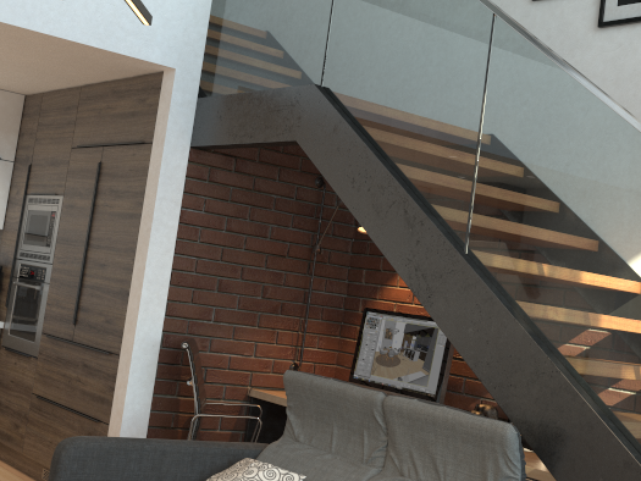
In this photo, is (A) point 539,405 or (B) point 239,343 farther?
(B) point 239,343

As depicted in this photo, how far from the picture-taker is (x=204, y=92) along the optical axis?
19.2 feet

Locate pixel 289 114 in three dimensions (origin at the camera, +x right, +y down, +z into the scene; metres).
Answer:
(-0.14, -0.60, 5.09)

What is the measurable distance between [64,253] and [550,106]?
355 cm

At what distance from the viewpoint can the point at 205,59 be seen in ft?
19.3

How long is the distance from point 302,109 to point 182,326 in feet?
4.88

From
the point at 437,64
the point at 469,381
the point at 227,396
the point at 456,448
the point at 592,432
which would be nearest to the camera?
the point at 592,432

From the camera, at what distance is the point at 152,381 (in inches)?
225

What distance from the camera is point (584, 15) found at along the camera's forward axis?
17.5 ft

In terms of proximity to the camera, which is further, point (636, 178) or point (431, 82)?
point (431, 82)

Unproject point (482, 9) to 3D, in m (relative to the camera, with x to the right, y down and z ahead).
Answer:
(0.63, -0.91, 4.23)

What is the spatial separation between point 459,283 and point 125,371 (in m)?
2.28

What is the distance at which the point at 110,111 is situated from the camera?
627 cm

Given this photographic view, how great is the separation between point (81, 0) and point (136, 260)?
4.57 feet

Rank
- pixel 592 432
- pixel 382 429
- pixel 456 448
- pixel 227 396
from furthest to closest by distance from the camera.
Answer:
pixel 227 396 → pixel 382 429 → pixel 456 448 → pixel 592 432

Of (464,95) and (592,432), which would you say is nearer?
(592,432)

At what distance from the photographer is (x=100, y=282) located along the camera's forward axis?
6.04 meters

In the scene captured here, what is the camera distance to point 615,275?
359 centimetres

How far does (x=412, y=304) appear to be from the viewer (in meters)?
6.04

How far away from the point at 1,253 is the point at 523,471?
466 cm

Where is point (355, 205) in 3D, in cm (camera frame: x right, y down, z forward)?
(15, -15, 461)

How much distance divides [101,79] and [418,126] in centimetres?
262

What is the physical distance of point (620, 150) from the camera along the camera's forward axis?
364 centimetres
